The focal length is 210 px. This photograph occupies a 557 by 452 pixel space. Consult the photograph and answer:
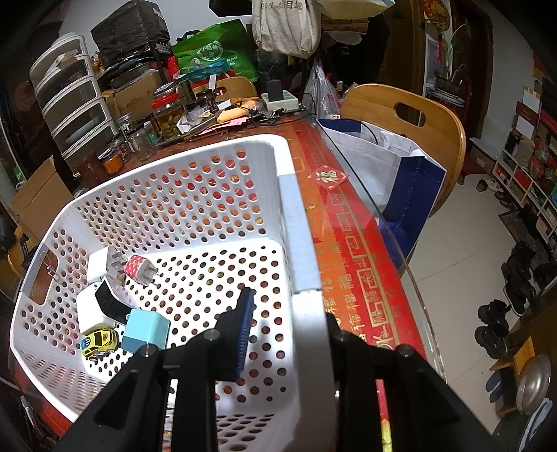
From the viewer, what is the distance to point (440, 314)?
2.669ft

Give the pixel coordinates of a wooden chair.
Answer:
(400, 118)

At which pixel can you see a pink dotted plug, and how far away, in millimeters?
[139, 269], 207 millimeters

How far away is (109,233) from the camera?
8.23 inches

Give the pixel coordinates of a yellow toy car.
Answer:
[99,341]

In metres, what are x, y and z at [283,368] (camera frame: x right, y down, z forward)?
(0.005, 0.102, 0.146)

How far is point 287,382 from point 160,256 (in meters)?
0.199

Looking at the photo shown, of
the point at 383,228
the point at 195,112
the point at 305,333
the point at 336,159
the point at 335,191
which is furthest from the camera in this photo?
the point at 195,112

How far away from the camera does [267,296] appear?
18.8 cm

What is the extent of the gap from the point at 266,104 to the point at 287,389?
0.659 m

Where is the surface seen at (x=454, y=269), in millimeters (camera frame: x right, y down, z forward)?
(1067, 193, 947)

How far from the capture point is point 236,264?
0.213m

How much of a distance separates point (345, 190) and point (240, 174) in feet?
0.616

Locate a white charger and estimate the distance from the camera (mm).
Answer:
[101, 264], 185 mm

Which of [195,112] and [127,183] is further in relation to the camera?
[195,112]

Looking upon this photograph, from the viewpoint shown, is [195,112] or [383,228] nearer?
[383,228]

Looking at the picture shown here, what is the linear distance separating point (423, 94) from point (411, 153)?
1.698m

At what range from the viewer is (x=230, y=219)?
0.207 metres

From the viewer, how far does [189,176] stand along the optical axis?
0.174m

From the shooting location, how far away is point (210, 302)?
190mm

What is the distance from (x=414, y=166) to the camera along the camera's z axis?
0.370 meters

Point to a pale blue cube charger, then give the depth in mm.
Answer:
[146, 330], 150 mm
